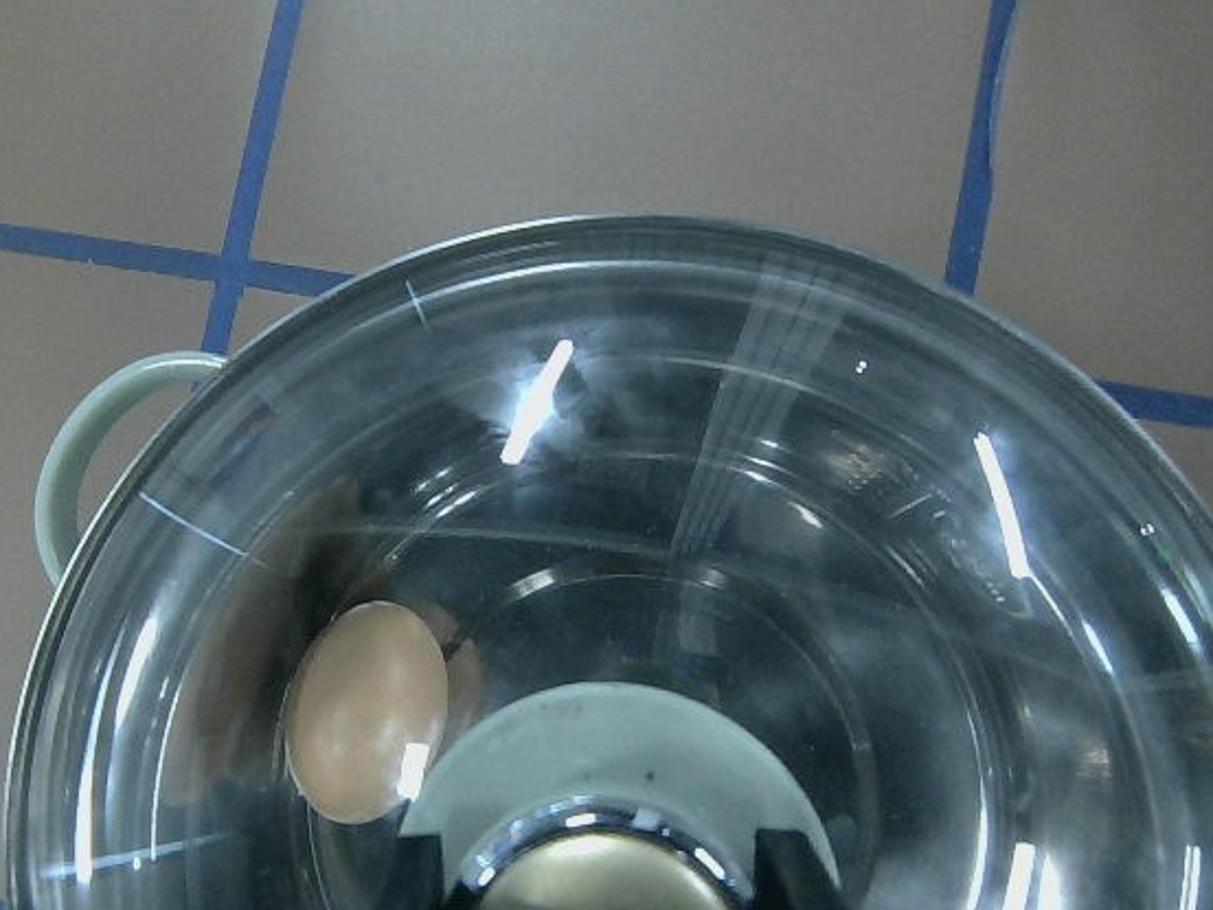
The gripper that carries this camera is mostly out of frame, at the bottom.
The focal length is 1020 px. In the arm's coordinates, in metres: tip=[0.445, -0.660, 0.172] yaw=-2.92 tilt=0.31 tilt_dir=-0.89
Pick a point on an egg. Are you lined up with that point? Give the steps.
Egg: pixel (367, 696)
Spot straight below the gripper: (594, 889)
Offset right in the picture ≈ -0.065 m
Offset up in the picture ≈ 0.031 m
Picture right, in the arm's axes = (cos(yaw), sin(yaw)) = (cos(-2.92), sin(-2.92)) = (-0.976, -0.220)
Picture up, in the arm's axes = (-sin(yaw), cos(yaw)) = (0.220, -0.976)
Move = offset right × picture right + offset up × picture up = -0.065 × (-0.976, -0.220) + 0.031 × (0.220, -0.976) = (0.070, -0.016) m
Target = tip + move = (0.445, -0.660) + (0.070, -0.016) = (0.515, -0.676) m
Length of the move = √(0.070² + (-0.016)²) = 0.072 m
Lined up (within 0.02 m)? 0.072 ≥ 0.02, so no
